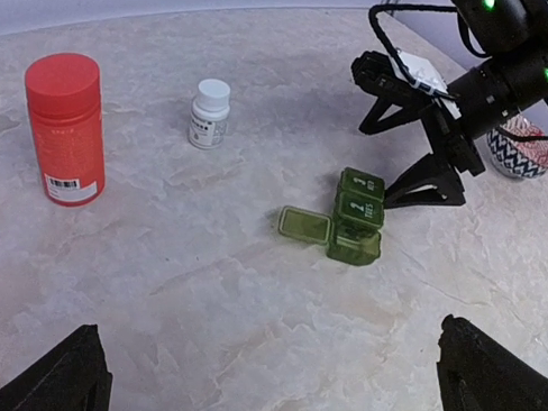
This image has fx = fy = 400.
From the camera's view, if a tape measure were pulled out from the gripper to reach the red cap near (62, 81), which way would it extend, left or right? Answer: Left.
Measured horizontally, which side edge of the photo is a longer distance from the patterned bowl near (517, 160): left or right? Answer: Left.
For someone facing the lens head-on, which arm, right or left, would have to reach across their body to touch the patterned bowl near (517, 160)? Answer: Right.
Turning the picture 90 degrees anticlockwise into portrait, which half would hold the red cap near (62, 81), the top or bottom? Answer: Bottom.
